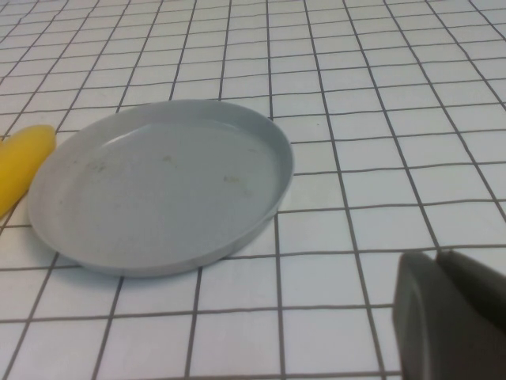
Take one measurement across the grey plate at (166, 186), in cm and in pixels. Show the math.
Actual size ≈ 17.6 cm
Edge pixels: (28, 205), (292, 172)
Apparent size = √((292 − 28)² + (205 − 172)²) = 266 px
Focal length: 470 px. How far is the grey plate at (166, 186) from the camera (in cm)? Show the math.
Depth = focal length × actual size / apparent size = 470 × 17.6 / 266 = 31.1 cm
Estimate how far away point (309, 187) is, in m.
0.329
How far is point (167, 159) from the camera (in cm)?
36.1
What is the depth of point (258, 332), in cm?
24.7
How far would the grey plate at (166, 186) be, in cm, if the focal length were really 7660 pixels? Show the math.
Depth = focal length × actual size / apparent size = 7660 × 17.6 / 266 = 506.8 cm
